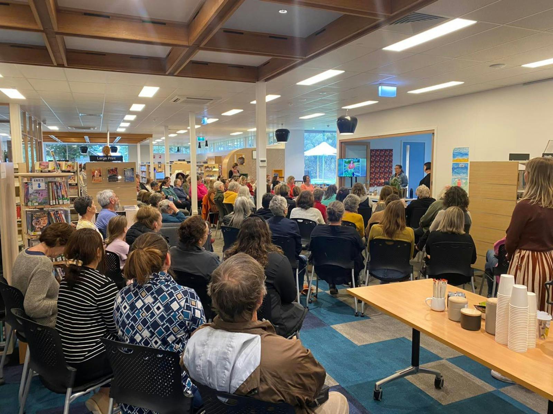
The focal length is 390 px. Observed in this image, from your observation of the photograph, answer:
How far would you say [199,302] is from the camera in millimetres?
1978

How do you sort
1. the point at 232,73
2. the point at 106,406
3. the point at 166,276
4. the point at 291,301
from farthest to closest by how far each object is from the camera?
the point at 232,73 → the point at 291,301 → the point at 106,406 → the point at 166,276

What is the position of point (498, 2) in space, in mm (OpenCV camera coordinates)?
(1969, -1818, 3477)

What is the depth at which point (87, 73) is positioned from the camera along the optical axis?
5.99m

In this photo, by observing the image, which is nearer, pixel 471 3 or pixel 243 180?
pixel 471 3

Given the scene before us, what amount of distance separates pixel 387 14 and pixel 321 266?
2575mm

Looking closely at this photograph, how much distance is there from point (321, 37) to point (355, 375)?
3653 mm

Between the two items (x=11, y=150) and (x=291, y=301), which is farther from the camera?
(x=11, y=150)

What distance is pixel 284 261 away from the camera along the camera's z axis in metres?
2.75

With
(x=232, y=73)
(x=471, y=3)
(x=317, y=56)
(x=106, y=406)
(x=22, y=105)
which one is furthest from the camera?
(x=22, y=105)

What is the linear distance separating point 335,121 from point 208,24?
9.91 m

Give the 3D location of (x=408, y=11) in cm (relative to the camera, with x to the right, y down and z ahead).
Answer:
(116, -172, 345)

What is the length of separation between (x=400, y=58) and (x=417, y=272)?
3102 millimetres

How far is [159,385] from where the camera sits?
1762 millimetres

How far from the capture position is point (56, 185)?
4.17m

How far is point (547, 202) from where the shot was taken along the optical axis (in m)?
2.62

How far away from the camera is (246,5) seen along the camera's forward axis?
3859 millimetres

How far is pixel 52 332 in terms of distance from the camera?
1.96 metres

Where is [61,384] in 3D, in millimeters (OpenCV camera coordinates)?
(-1146, 948, 2088)

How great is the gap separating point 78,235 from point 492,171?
5689 mm

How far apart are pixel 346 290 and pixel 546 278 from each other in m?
1.36

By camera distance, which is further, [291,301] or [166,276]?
[291,301]

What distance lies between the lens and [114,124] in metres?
13.8
